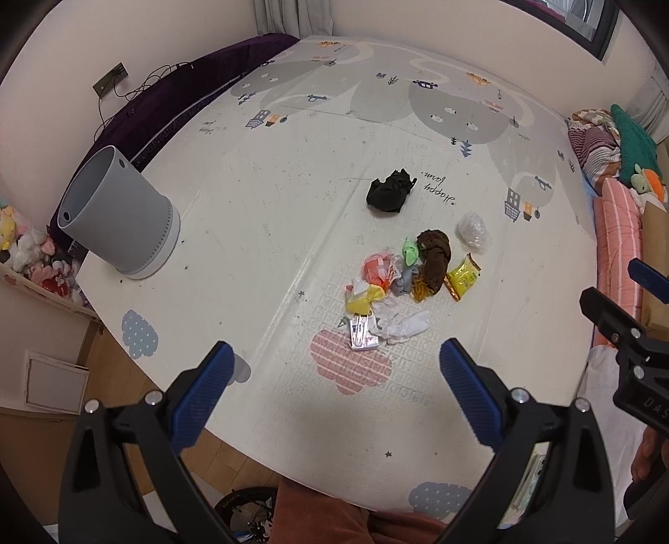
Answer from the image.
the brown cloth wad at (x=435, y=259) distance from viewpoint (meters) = 0.455
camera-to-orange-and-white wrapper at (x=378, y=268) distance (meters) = 0.448
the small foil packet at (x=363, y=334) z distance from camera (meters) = 0.437
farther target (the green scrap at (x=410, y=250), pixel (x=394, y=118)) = pixel (x=394, y=118)
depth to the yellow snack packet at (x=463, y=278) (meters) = 0.475
